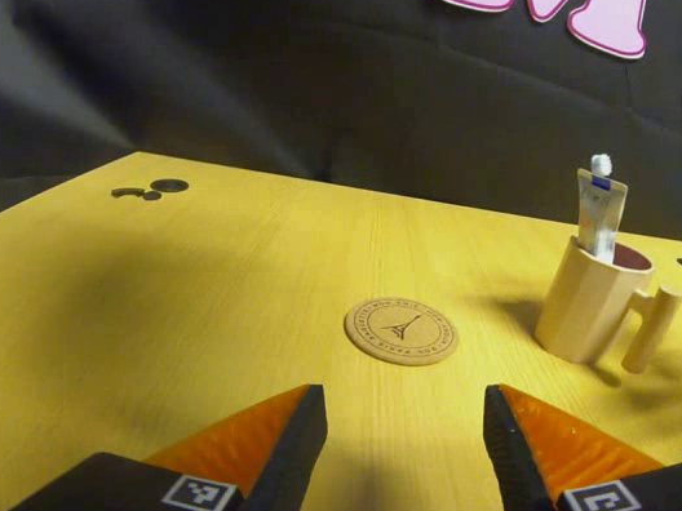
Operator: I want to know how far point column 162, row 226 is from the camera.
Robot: 17.0 in, roughly.
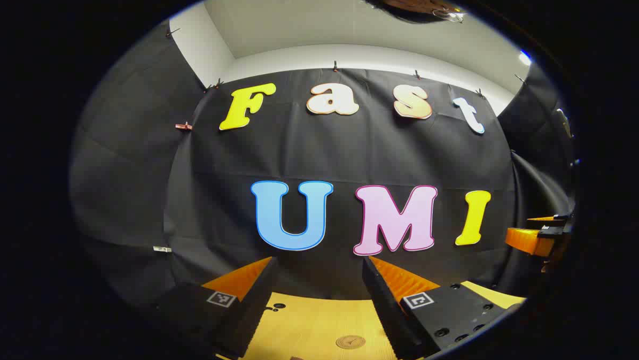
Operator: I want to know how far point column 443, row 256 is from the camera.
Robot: 22.0 in, roughly.
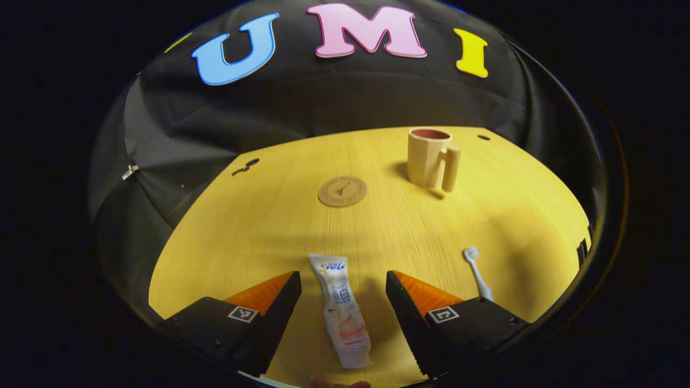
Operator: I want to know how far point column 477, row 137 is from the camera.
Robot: 18.8 in, roughly.
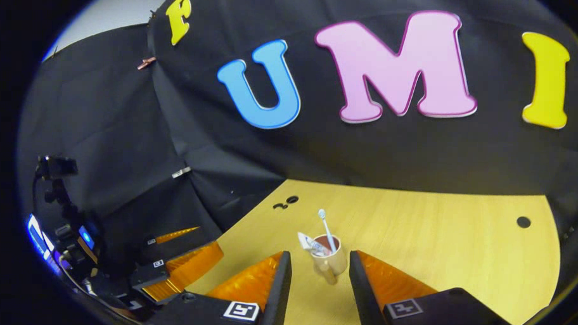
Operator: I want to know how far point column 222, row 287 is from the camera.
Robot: 3.8 in, roughly.
